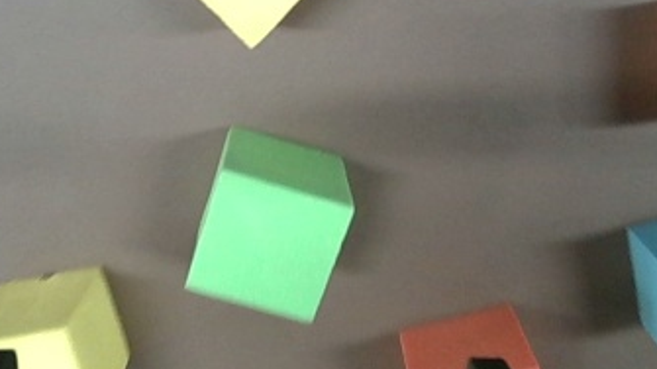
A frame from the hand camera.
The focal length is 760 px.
how wide the green block @ [277, 216] is? Give it in cm.

Around 6.1 centimetres

How much distance separates the camera from the orange block @ [438, 350]? Give it in cm.

Around 39.1 centimetres

Depth of the green block @ [277, 216] from the viewer? Give it in cm.

Around 33.3 centimetres

